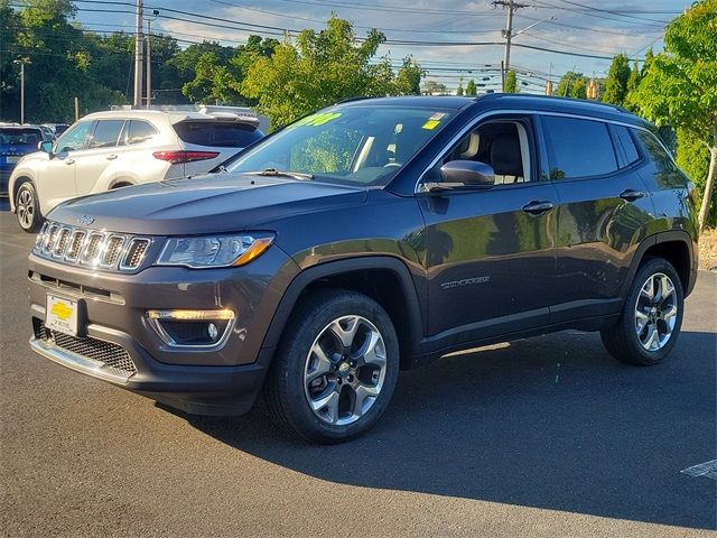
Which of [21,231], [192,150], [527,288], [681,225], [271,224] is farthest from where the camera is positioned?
[21,231]

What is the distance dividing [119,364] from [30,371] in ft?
5.85

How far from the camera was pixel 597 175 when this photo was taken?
5.93 meters

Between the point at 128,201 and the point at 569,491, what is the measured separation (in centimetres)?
263

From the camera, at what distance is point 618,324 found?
619 centimetres

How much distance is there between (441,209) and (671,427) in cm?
186

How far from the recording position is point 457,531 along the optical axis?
3621 mm

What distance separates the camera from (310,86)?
47.2ft

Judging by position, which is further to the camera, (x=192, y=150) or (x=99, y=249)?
(x=192, y=150)

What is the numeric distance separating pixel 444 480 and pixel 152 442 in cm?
152

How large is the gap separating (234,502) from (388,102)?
117 inches

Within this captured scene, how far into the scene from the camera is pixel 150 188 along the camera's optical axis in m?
4.89

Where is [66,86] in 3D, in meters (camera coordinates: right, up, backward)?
(-24.95, 15.57, -73.94)

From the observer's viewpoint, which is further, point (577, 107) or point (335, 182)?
point (577, 107)

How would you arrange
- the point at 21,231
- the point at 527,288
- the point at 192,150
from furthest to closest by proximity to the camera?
1. the point at 21,231
2. the point at 192,150
3. the point at 527,288

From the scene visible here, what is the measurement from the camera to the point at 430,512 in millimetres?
3783

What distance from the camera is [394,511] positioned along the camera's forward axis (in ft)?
12.4

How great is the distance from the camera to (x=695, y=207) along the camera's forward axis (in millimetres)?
6738

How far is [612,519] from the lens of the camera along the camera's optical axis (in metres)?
3.79

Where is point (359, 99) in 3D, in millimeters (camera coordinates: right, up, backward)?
(4, 1204, -6133)

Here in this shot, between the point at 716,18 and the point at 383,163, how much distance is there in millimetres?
9468

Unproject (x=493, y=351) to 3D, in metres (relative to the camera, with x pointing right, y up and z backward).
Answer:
(1.05, -0.64, -6.75)

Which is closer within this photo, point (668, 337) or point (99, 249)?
point (99, 249)
